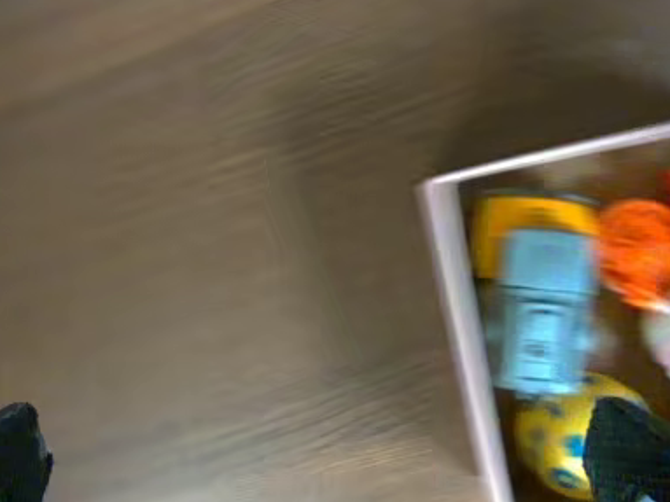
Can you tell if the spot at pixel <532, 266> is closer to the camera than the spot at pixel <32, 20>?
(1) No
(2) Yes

(2)

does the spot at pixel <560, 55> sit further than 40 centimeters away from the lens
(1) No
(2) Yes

(1)

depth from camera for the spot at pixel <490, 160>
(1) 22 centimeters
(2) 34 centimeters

(2)

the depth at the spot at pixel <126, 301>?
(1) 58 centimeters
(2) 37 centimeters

(2)

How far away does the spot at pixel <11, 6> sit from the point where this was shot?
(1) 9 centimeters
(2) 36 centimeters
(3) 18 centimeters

(2)

